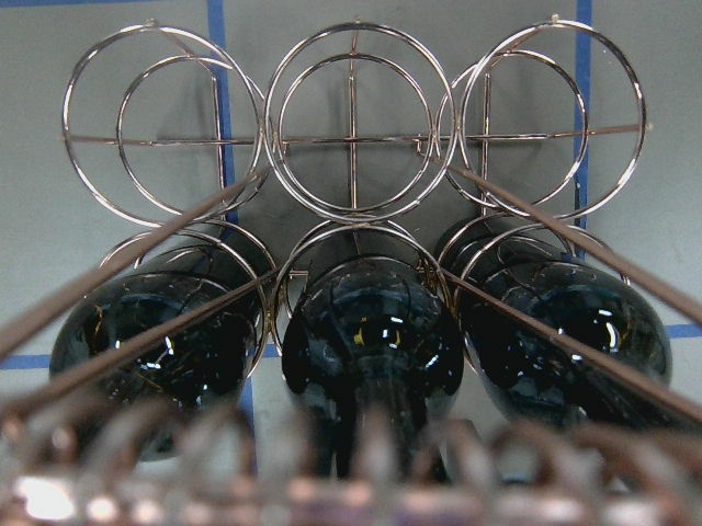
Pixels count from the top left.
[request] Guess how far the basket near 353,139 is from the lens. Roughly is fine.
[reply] approximately 0.33m
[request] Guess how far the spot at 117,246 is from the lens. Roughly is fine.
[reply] approximately 0.34m
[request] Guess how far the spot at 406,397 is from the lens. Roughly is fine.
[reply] approximately 0.15m
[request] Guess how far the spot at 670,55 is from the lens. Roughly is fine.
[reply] approximately 0.33m
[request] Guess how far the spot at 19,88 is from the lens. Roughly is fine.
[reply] approximately 0.32m
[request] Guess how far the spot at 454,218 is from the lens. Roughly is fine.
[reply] approximately 0.34m
